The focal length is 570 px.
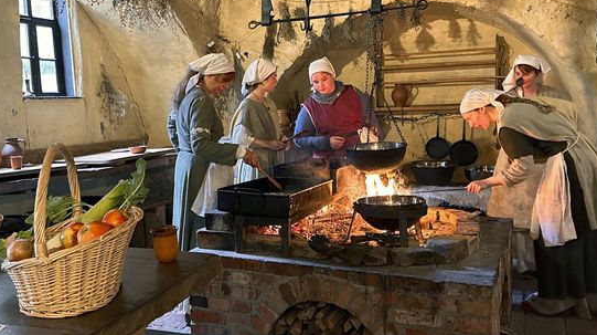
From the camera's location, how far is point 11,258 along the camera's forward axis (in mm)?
1372

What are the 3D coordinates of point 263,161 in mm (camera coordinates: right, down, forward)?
(-304, -47, 4813)

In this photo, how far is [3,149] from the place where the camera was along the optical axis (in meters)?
5.30

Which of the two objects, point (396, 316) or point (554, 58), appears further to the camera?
point (554, 58)

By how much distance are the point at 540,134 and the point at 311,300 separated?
1798 millimetres

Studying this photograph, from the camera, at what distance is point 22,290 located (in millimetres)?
1394

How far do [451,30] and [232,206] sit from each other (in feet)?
16.4

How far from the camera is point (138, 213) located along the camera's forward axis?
1611 mm

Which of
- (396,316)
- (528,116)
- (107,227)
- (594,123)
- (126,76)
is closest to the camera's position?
(107,227)

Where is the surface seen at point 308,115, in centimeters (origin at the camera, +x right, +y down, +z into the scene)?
(8, -46, 503)

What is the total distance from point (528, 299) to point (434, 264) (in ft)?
5.36

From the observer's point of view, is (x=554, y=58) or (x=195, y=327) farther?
(x=554, y=58)

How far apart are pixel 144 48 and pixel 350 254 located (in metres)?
4.64

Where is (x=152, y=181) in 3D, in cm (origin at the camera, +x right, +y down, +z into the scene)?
(-171, 17, 653)

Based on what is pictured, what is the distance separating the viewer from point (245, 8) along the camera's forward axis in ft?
21.1

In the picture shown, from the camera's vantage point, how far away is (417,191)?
6.22 meters

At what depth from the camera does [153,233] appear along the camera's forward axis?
74.9 inches

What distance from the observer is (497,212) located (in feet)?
13.9

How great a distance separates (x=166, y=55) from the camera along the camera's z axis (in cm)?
663

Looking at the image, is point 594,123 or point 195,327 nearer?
point 195,327

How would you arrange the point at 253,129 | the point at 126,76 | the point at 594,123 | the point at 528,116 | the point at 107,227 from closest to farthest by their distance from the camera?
the point at 107,227
the point at 528,116
the point at 253,129
the point at 594,123
the point at 126,76

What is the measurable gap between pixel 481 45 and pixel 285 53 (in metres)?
2.48

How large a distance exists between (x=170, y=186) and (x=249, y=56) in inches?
72.5
